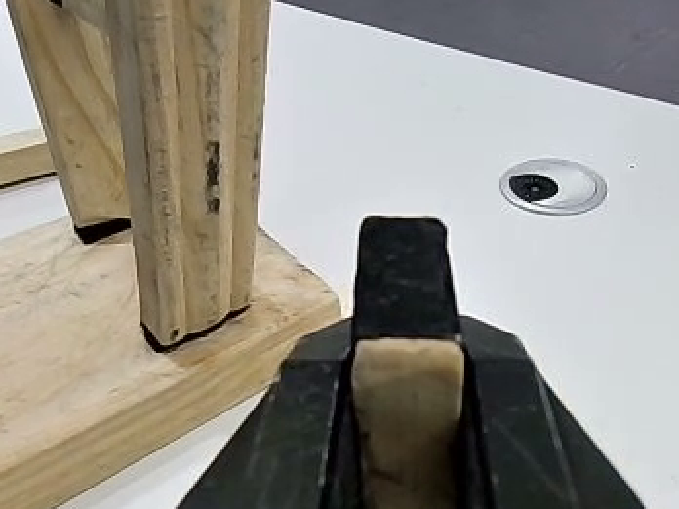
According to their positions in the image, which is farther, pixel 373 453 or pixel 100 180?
pixel 100 180

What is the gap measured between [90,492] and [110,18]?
0.452 feet

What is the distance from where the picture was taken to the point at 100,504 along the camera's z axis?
0.618 feet

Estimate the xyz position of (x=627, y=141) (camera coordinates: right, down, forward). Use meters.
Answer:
(0.151, -0.060, 0.300)

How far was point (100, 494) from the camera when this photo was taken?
191 millimetres

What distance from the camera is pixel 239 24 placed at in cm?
15.8

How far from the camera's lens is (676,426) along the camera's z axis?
0.177m

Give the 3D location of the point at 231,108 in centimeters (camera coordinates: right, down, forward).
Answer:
(-2.9, -3.9, 16.9)

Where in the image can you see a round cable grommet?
(551, 188)

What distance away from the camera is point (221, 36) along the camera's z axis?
6.07 inches

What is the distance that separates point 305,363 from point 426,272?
2.2 centimetres

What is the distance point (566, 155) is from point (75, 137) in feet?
0.745

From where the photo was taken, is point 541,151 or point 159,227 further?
point 541,151

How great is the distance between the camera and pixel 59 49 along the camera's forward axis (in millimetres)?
250

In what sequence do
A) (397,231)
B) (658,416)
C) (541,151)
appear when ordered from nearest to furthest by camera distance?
(397,231) < (658,416) < (541,151)

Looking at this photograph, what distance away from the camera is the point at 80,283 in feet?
0.789

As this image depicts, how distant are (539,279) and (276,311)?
0.107m

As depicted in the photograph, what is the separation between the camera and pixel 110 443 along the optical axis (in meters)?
0.191
